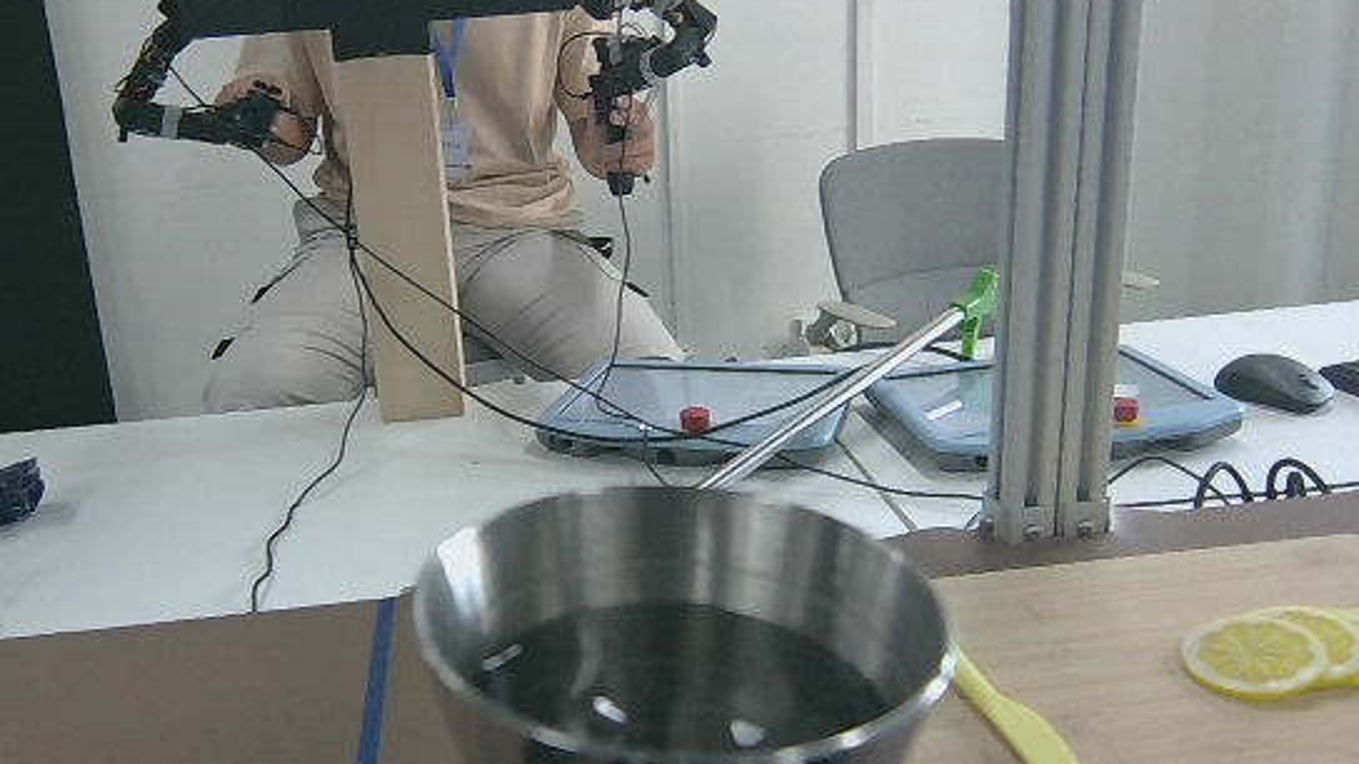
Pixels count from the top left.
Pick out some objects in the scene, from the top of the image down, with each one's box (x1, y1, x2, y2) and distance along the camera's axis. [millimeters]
gray office chair: [809, 137, 1007, 347]; 2157 mm
black computer mouse: [1214, 352, 1334, 412]; 1135 mm
lemon slice: [1182, 614, 1329, 699]; 528 mm

